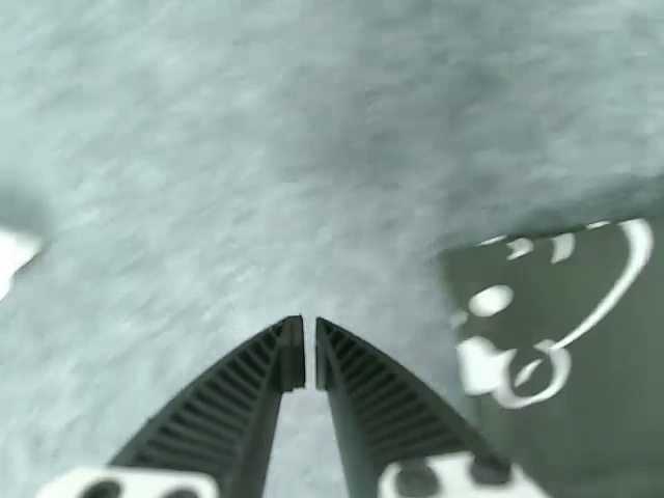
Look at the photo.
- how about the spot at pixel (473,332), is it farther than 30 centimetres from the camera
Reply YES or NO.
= NO
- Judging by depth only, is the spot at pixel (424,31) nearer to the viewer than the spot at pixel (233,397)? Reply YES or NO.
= NO
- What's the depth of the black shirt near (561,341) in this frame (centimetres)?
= 19.2
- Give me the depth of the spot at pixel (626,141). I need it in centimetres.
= 17.8
